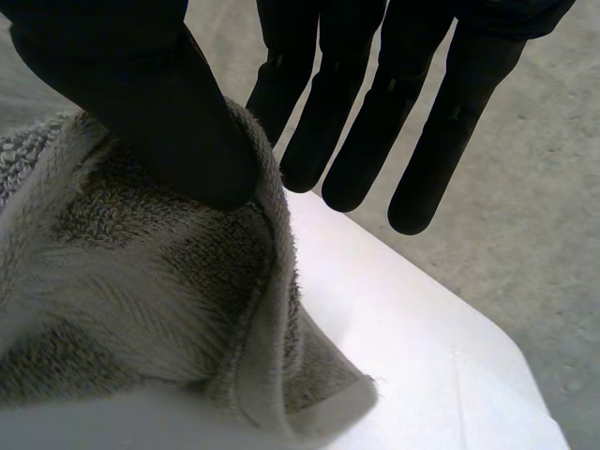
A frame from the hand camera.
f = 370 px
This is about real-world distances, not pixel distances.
distance from the point at 434,228 to the point at 583,362 = 277 millimetres
nearer of the point at 407,324 and the point at 434,228 = The point at 407,324
camera-to-point at 592,307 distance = 492 millimetres
the point at 583,362 distance from viewpoint = 512 millimetres
the point at 516,232 distance to camera = 498 millimetres
the point at 526,427 camera depth = 333 millimetres
the point at 344,278 camera range = 377 millimetres
distance the point at 407,324 to the point at 592,307 = 316 millimetres
